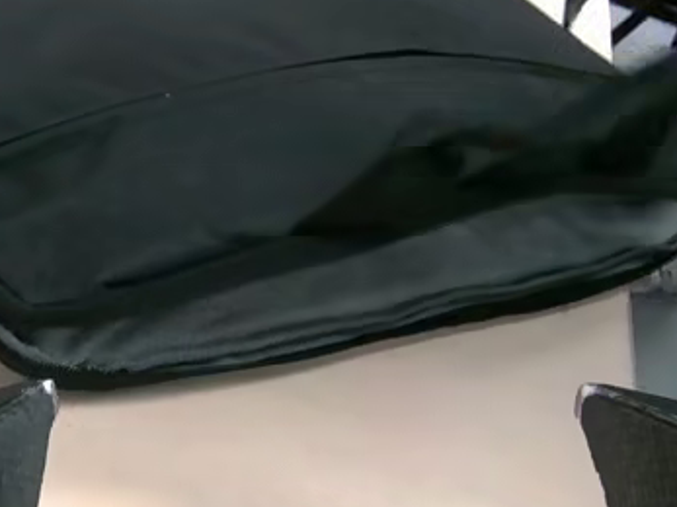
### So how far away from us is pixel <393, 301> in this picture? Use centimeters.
~29.6cm

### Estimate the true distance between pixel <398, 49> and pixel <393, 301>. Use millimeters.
~146mm

